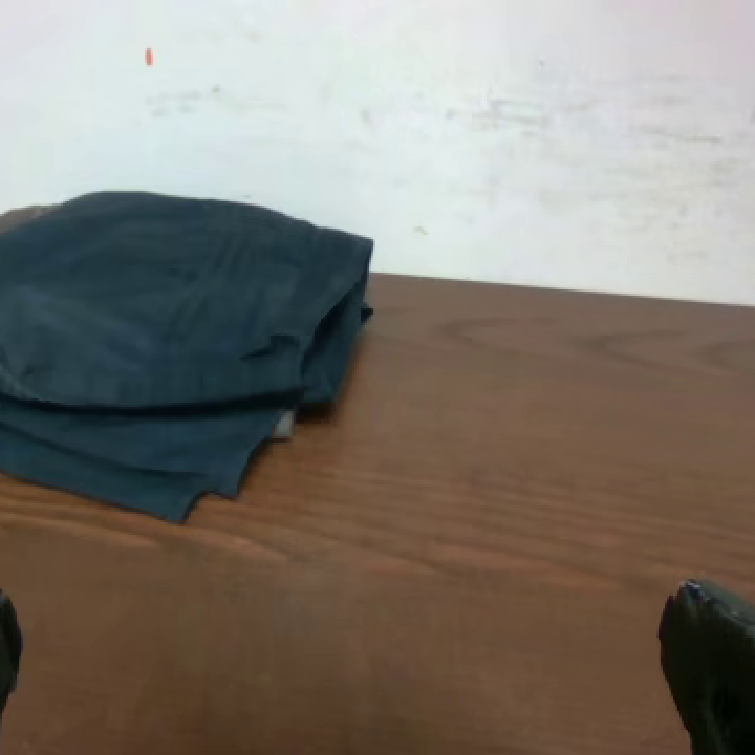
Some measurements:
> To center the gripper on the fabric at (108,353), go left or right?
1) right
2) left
2
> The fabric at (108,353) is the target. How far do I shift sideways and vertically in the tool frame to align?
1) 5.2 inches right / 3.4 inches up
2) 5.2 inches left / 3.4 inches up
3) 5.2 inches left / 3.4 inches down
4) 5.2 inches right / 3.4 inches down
3
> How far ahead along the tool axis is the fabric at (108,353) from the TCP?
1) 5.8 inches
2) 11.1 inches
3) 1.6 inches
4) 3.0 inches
2
